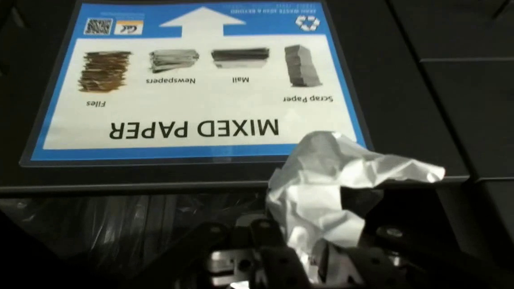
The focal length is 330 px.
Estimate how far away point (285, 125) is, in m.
0.295
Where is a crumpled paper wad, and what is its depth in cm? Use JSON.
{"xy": [315, 198], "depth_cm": 13.8}
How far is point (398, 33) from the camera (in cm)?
36.9
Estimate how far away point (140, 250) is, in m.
0.617
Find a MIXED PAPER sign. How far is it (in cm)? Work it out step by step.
Location: (195, 107)
Edge pixels: (49, 83), (350, 78)
Size in pixels = √((350 − 49)² + (83 − 78)²) = 301 px
True size ≈ 29.6 cm
Distance = focal length × true size ÷ size in pixels = 330 × 29.6 ÷ 301 = 32.5 cm
